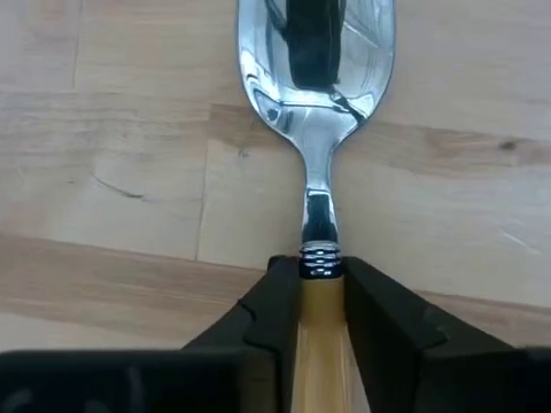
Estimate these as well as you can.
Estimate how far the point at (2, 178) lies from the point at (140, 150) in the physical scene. about 4.4 cm
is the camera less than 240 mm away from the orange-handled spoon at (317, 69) yep
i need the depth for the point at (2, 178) about 11.5 cm
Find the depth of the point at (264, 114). about 10.0 cm
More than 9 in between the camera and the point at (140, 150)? nope
